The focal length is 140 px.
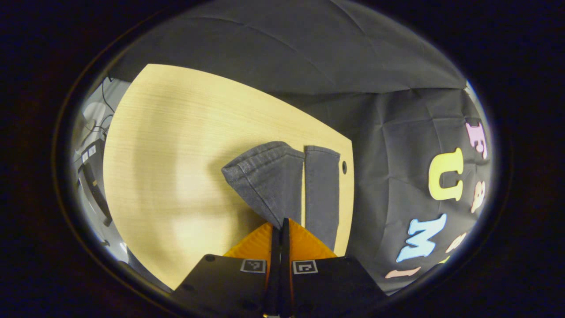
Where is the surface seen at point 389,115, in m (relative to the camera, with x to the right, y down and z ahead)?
(0.826, -0.405, 0.803)

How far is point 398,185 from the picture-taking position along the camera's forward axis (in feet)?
2.162

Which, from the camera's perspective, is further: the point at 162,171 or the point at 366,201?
the point at 366,201

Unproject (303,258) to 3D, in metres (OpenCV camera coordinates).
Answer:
(0.013, 0.069, 0.067)

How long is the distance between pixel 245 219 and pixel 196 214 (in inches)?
3.27

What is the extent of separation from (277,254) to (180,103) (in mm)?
223

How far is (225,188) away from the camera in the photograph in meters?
0.190

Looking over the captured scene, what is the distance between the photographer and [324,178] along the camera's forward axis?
1.337 feet

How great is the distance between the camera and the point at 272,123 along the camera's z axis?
0.280 m

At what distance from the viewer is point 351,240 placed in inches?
28.60

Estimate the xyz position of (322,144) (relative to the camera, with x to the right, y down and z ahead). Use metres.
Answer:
(0.130, -0.061, 0.446)

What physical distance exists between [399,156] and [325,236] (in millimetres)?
772

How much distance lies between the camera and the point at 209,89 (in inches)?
6.92

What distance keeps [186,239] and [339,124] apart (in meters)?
1.219

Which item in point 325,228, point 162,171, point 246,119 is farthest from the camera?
point 325,228

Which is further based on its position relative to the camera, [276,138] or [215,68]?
[215,68]

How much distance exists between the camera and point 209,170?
17.4 centimetres

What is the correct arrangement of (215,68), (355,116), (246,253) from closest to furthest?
(246,253), (215,68), (355,116)

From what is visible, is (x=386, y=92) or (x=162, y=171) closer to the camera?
(x=162, y=171)

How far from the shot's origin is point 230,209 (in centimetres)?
19.0

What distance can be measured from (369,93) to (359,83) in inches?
9.07

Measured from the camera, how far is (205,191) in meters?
0.165

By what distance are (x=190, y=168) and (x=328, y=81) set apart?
1057mm
